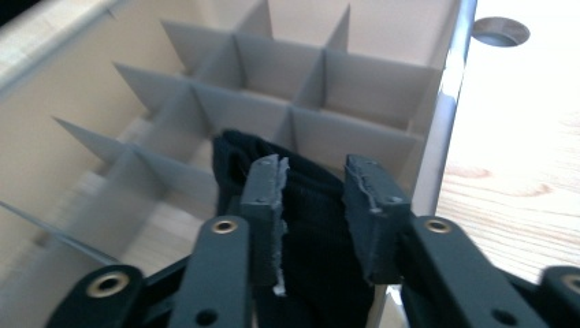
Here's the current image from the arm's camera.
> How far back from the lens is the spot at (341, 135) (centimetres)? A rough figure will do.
about 18 cm
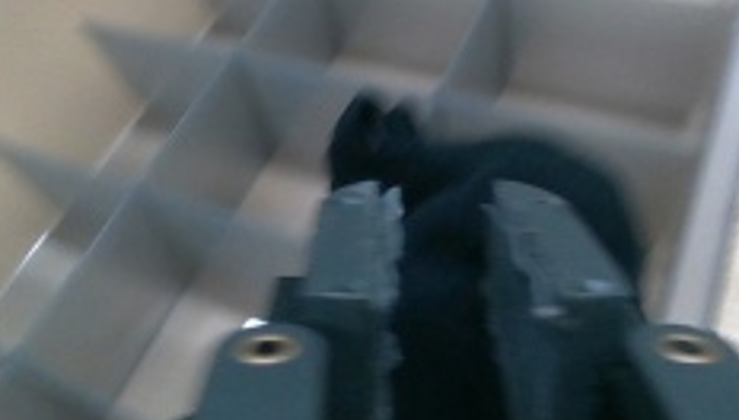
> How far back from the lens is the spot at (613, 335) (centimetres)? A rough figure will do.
about 8 cm
